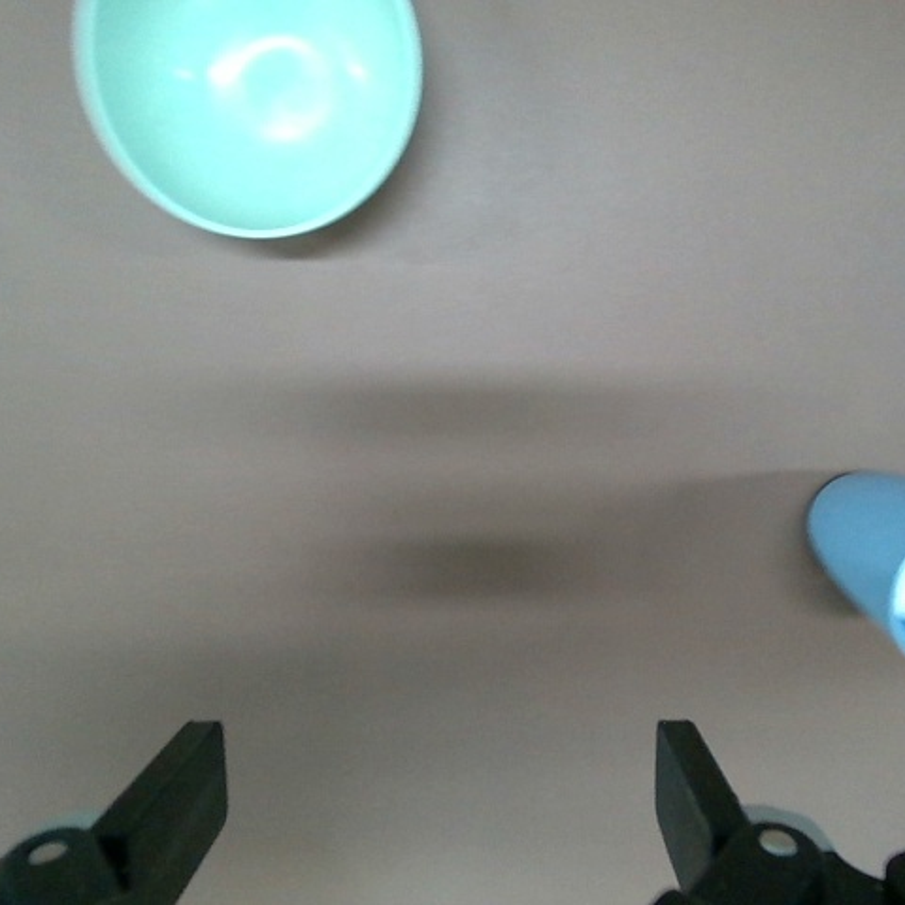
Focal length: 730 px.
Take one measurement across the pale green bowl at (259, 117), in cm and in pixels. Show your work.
True span ≈ 13.4 cm
Edges: (89, 118), (415, 118)
Span in pixels = 415 - 89 = 326 px
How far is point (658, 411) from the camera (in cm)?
39.2
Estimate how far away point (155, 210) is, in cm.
35.3
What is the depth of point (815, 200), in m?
0.37
